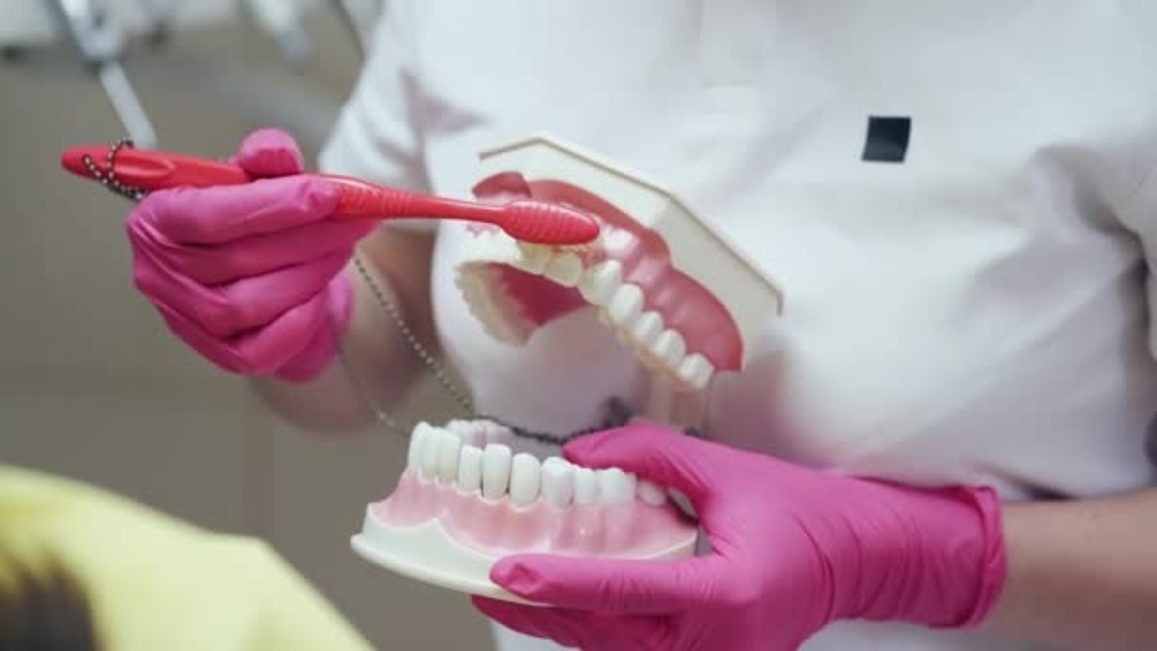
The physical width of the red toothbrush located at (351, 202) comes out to 14 mm.
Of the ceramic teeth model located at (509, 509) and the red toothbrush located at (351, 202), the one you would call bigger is the red toothbrush.
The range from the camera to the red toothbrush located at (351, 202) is 769 mm.
